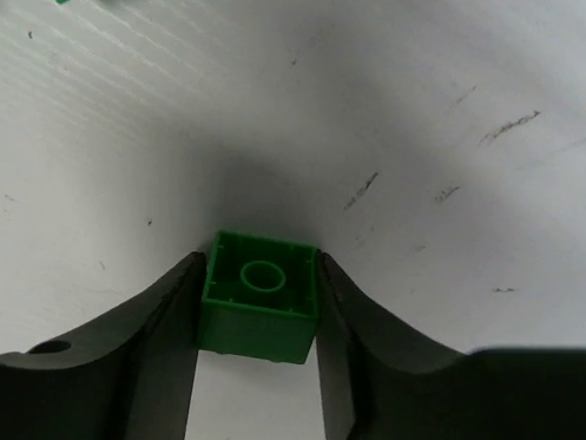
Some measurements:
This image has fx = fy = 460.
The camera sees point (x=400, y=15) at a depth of 10.9 centimeters.
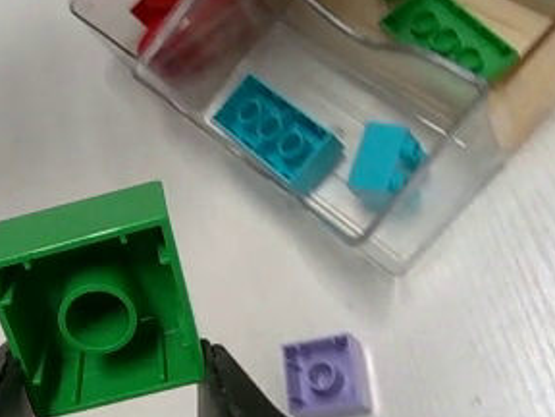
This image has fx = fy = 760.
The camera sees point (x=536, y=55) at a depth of 31.4 centimeters.
